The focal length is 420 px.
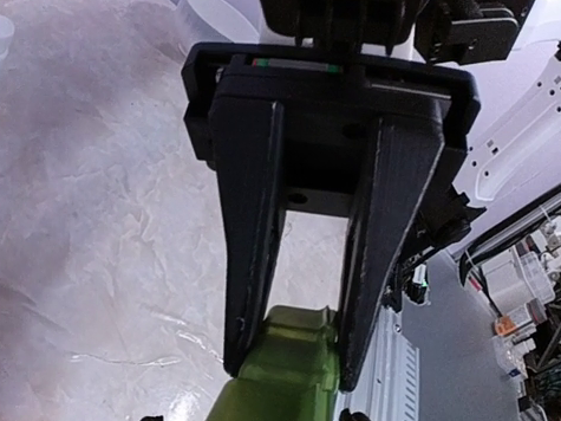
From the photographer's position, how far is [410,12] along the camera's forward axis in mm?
79

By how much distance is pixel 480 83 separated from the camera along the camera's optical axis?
61.1cm

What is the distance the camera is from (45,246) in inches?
8.96

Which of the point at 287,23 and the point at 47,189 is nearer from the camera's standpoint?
the point at 287,23

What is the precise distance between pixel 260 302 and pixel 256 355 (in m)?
0.01

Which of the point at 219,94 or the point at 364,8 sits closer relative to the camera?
the point at 364,8

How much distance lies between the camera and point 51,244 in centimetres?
23.2

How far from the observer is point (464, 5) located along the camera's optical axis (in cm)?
15.9

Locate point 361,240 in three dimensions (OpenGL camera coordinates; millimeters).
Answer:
(21, -8, -108)

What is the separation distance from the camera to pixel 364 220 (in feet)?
0.35

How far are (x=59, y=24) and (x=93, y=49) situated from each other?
0.155 feet

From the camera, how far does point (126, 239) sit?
0.28 m

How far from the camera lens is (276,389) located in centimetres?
8.6

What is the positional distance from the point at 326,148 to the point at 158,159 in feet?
0.81

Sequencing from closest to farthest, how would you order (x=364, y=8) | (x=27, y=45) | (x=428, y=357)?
(x=364, y=8)
(x=27, y=45)
(x=428, y=357)

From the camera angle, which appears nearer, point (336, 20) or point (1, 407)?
point (336, 20)

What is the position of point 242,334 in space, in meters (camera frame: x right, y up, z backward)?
(-0.010, -0.032, -0.104)

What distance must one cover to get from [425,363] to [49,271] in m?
0.44

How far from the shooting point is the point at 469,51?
18.6 centimetres

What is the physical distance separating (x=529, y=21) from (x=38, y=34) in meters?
0.40

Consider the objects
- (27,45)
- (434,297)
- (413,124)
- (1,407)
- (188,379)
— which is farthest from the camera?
(434,297)

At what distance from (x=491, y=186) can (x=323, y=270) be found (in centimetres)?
22.5

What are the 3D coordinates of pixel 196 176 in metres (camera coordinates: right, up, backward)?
(-0.075, 0.031, -0.371)
